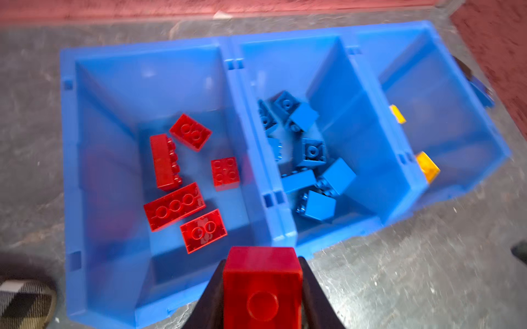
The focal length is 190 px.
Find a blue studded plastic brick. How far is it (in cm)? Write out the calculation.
Pixel: (315, 207)
Endpoints: (313, 219), (320, 194)
Apparent span = sqrt((320 - 313)^2 + (219 - 194)^2) = 26 px
Actual span ≈ 3.3 cm
Depth = focal length * actual span / apparent span = 190 * 3.3 / 26 = 24.1 cm
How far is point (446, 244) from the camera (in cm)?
30.2
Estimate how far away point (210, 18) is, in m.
0.36
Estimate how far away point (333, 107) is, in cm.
27.2
